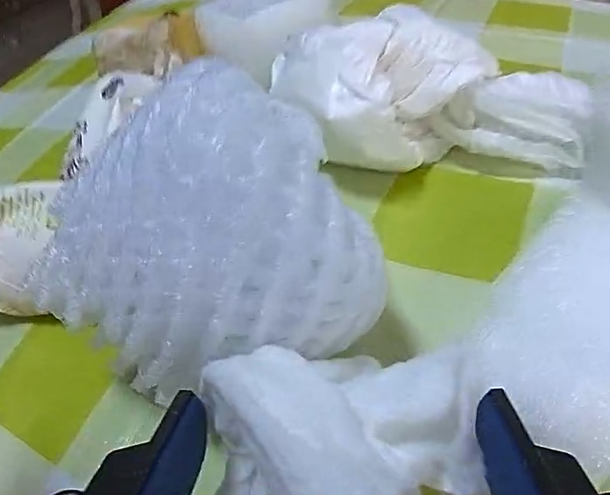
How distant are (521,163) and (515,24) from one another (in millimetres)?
169

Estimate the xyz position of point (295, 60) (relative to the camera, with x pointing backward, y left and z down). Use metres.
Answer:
(-0.200, 0.004, -0.072)

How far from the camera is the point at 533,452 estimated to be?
0.086 metres

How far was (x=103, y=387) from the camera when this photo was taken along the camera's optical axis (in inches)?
6.90

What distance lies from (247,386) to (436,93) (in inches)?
5.45

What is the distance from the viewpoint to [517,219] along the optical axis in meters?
0.193

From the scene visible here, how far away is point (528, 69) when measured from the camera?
27.7 cm

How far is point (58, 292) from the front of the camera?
130mm

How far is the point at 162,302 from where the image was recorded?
0.121 meters

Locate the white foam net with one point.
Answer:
(214, 234)

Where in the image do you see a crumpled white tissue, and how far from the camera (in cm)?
(329, 462), 10.5 cm

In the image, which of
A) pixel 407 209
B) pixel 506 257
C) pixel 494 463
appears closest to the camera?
pixel 494 463

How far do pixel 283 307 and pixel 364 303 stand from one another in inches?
0.77

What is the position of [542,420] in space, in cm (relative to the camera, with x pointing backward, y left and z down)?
(-11.1, -5.4, 3.9)

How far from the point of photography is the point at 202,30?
30.9 cm

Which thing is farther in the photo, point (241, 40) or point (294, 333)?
point (241, 40)

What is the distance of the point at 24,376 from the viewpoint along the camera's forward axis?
0.610 feet

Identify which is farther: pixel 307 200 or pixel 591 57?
pixel 591 57
